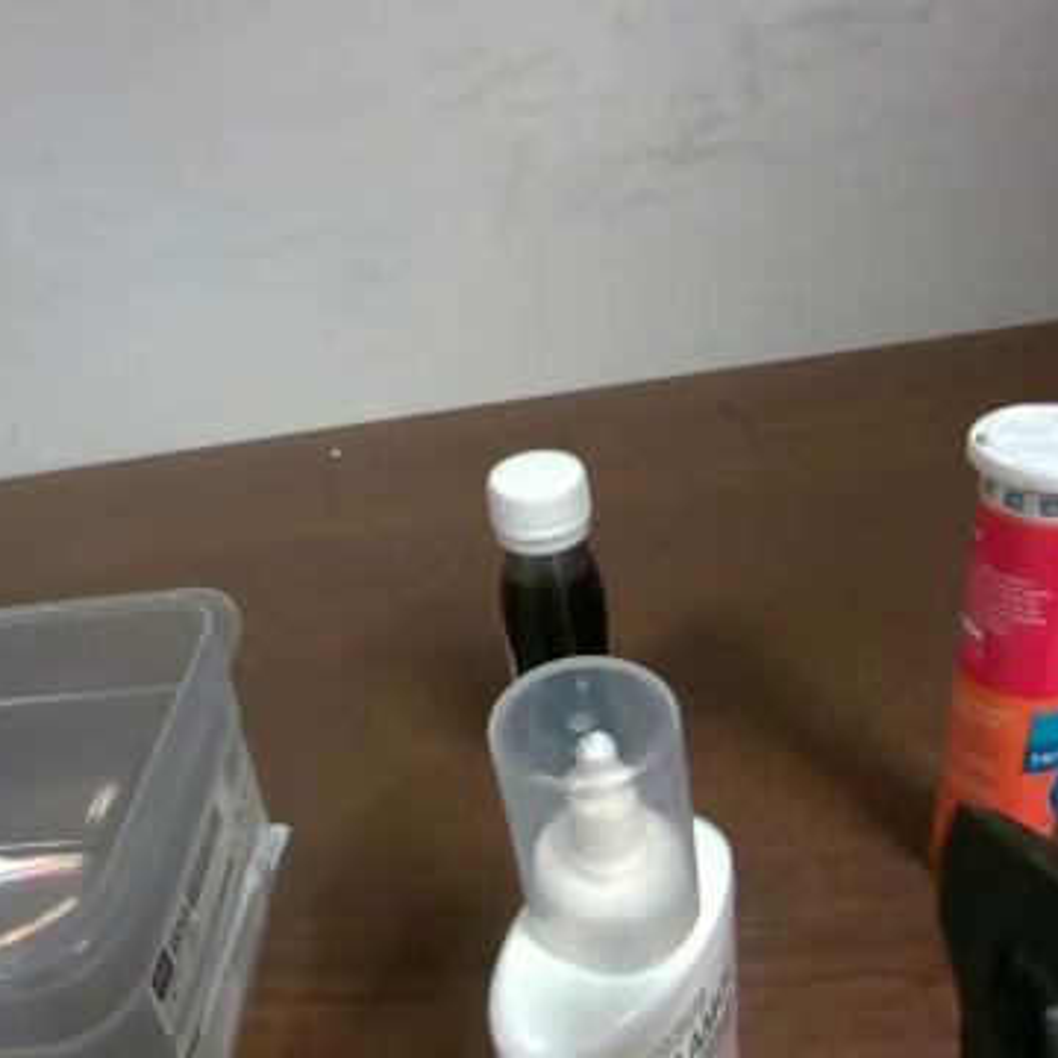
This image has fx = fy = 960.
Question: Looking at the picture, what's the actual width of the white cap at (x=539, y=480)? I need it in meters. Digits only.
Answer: 0.030

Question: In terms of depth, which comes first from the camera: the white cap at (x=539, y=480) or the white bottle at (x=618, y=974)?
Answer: white bottle

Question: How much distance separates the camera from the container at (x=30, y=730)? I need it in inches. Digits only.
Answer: 12.6

